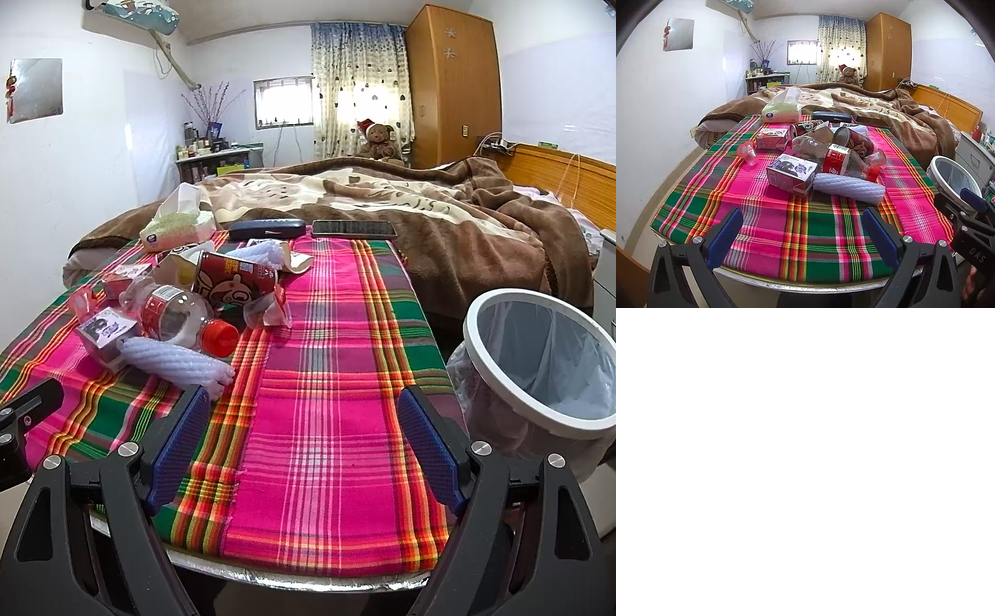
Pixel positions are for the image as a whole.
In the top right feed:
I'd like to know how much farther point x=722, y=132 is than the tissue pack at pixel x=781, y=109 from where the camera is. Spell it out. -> twenty-one centimetres
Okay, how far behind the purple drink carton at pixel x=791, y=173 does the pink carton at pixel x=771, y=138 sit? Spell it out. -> eleven centimetres
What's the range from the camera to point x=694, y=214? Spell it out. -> eighteen centimetres
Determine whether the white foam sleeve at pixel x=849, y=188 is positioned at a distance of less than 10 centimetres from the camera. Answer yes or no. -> no
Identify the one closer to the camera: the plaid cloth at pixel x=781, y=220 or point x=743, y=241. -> point x=743, y=241
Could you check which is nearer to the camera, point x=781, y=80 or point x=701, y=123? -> point x=701, y=123
